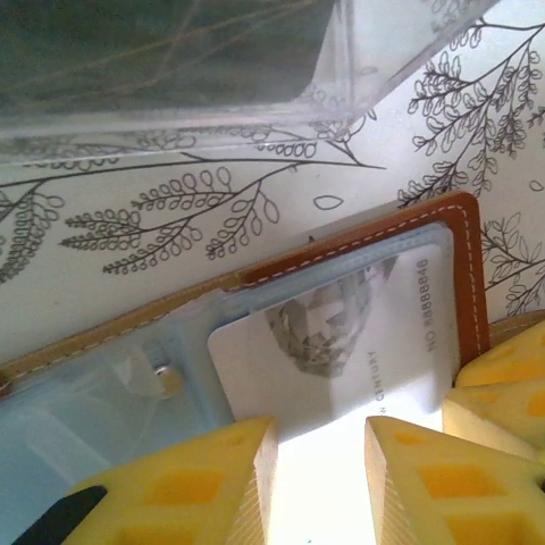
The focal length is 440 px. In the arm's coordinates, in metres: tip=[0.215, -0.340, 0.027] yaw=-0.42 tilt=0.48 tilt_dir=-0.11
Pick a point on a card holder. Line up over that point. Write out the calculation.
Card holder: at (131, 386)
Spot straight below the gripper: (314, 423)
Offset right in the picture ≈ -0.035 m
Offset up in the picture ≈ 0.018 m
Picture right, in the arm's axes = (cos(yaw), sin(yaw)) = (cos(-0.42), sin(-0.42)) = (0.913, -0.408)
Picture up, in the arm's axes = (-sin(yaw), cos(yaw)) = (0.408, 0.913)
Move = offset right × picture right + offset up × picture up = -0.035 × (0.913, -0.408) + 0.018 × (0.408, 0.913) = (-0.025, 0.031) m
Target = tip + move = (0.215, -0.340) + (-0.025, 0.031) = (0.190, -0.309) m
Length of the move = √((-0.025)² + 0.031²) = 0.040 m
Already lined up (within 0.02 m)? 0.040 ≥ 0.02, so no
